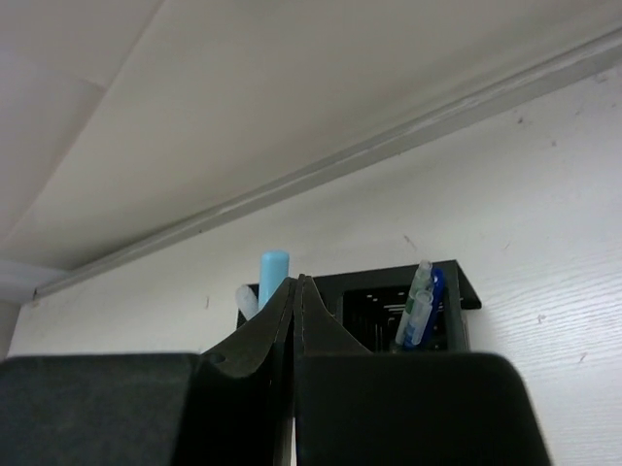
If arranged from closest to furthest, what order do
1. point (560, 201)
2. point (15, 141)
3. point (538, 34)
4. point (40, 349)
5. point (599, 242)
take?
point (599, 242)
point (560, 201)
point (538, 34)
point (15, 141)
point (40, 349)

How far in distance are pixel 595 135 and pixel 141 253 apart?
660 millimetres

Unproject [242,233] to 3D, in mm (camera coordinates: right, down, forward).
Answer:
(-102, -3, 558)

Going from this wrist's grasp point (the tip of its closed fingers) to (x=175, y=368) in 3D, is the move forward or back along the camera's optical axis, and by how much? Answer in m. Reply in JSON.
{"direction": "back", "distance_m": 0.116}

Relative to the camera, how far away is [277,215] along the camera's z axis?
538mm

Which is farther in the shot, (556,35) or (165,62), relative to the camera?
(556,35)

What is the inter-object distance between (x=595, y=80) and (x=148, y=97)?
0.46 metres

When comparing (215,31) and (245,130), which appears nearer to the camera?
(215,31)

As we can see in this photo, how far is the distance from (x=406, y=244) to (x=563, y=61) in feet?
0.86

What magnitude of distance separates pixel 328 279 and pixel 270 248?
9.00 inches

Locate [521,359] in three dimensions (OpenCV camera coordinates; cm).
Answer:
(18.0, 10.7, 32.9)

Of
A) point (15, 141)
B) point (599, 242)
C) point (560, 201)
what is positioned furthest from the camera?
point (15, 141)

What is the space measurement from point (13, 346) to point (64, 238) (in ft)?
0.90

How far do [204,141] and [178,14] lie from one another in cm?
16.9

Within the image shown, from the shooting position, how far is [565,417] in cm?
30.1

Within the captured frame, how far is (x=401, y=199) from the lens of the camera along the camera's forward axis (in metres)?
0.45

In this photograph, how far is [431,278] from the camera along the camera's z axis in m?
0.25

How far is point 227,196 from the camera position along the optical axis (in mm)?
602

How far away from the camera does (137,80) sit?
381mm

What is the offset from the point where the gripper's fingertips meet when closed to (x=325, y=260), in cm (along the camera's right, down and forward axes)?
(2.0, 1.1, 32.0)

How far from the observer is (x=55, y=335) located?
2.300ft

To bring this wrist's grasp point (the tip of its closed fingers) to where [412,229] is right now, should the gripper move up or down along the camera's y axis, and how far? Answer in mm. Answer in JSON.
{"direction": "up", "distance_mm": 26}

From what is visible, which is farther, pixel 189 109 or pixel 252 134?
pixel 252 134

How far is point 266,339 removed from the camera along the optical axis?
3.39 inches

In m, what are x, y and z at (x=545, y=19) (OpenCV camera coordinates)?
(0.232, -0.215, 0.378)

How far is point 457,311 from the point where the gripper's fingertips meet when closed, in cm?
14.3

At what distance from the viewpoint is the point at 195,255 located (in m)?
0.59
